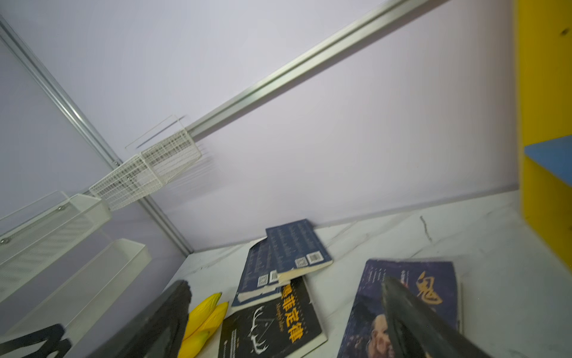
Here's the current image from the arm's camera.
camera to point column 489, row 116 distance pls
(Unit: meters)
0.381
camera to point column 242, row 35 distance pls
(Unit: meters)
0.420
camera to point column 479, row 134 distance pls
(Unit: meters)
0.398
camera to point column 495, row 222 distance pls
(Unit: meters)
0.367
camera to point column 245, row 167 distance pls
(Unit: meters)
0.592
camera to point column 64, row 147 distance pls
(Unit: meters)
0.612
